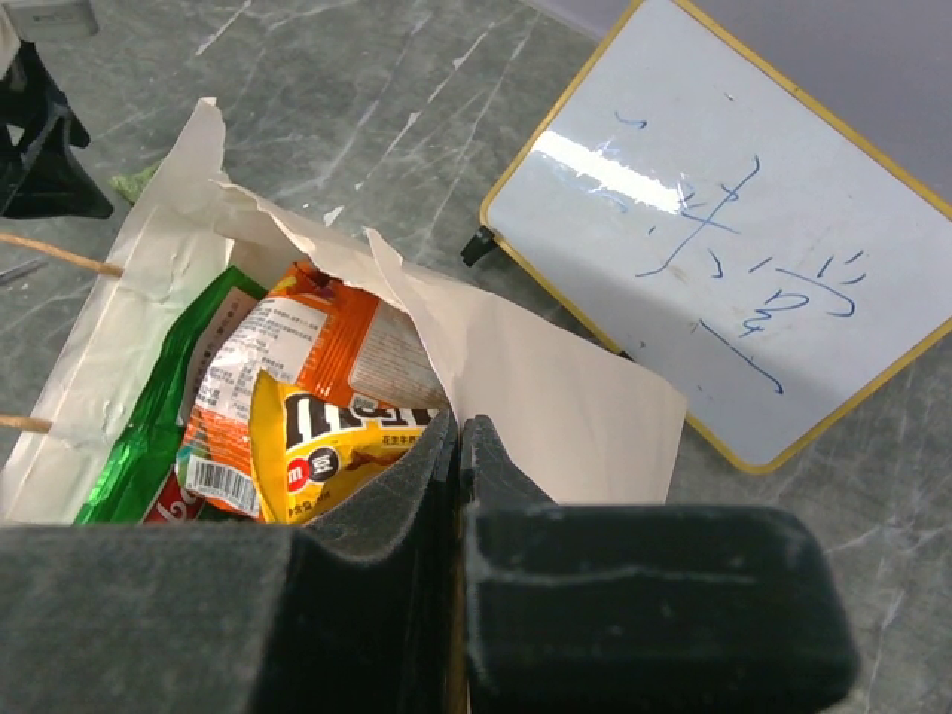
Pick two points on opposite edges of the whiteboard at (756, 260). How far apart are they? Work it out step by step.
Real size ≈ 29.5 cm
Edge pixels: (566, 94), (889, 376)
Apparent size = √((889 - 566)² + (376 - 94)²) = 429 px
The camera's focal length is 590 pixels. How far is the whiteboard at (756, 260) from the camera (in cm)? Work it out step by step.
Depth = focal length · real size / apparent size = 590 · 29.5 / 429 = 40.6 cm
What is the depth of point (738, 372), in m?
0.418
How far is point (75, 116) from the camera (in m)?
0.479
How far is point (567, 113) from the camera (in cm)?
43.1
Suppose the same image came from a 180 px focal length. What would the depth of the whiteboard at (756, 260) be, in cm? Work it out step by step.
Depth = focal length · real size / apparent size = 180 · 29.5 / 429 = 12.4 cm
